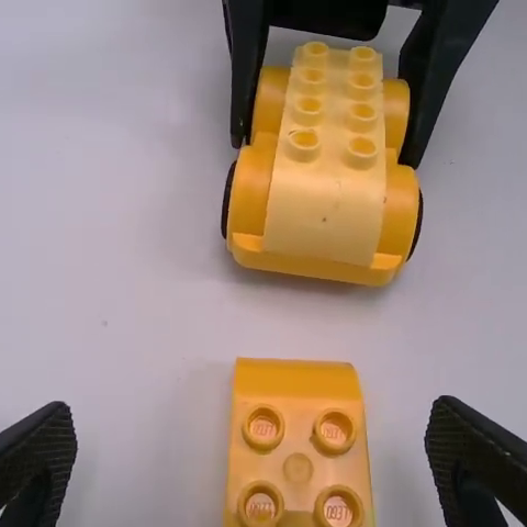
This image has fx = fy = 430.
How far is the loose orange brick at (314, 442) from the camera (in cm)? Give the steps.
Real size ≈ 3.1 cm
Opposite edges: (228, 442), (367, 442)
Size in pixels = 367 - 228 = 139 px
Distance from the camera = focal length × real size / size in pixels = 430 × 3.1 / 139 = 9.6 cm
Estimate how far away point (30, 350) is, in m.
0.132
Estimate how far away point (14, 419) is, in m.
0.120
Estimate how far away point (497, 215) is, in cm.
16.5
